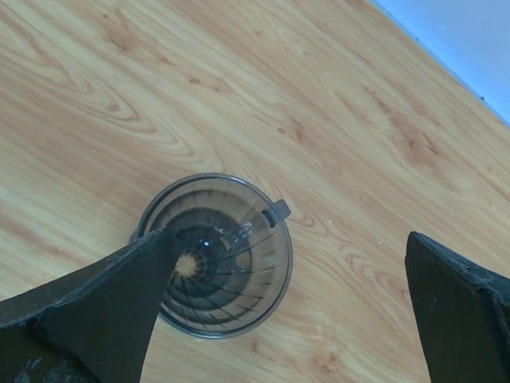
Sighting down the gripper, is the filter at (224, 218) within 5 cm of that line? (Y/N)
N
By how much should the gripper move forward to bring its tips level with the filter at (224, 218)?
The filter at (224, 218) is 9.6 cm ahead.
